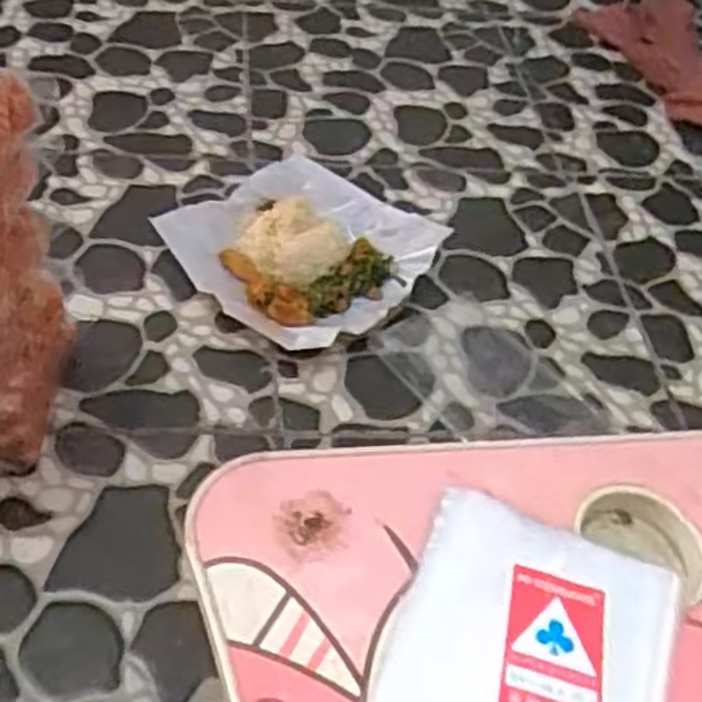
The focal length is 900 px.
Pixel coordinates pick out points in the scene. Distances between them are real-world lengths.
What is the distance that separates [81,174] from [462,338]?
45.6 cm

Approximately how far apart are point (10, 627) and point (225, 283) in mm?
373

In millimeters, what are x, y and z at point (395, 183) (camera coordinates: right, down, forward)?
(53, -201, 1068)

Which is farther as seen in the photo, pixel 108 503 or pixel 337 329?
pixel 337 329

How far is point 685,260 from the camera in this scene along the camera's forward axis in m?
1.032

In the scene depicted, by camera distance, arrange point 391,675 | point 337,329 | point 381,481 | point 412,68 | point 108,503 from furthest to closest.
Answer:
point 412,68 → point 337,329 → point 108,503 → point 381,481 → point 391,675

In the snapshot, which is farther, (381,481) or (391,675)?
(381,481)

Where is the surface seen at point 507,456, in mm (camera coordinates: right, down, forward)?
(94, 62, 559)

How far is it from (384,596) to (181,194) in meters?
0.618

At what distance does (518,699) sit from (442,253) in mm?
575

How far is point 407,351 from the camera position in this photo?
901 millimetres

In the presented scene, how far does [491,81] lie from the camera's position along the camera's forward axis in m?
1.173

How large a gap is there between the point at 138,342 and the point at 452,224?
0.368 m

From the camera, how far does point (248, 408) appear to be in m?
0.843

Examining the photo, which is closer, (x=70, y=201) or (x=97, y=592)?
(x=97, y=592)

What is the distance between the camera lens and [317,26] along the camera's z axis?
1.193 metres

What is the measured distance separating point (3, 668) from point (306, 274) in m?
0.446

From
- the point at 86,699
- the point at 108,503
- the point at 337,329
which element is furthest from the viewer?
the point at 337,329

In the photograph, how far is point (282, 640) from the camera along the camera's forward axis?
1.552 ft

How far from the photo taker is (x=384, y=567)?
506mm

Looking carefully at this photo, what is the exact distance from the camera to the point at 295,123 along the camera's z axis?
42.20 inches

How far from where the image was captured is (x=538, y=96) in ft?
3.847

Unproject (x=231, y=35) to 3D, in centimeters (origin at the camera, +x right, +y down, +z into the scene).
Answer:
(-16.0, -42.1, 115.5)
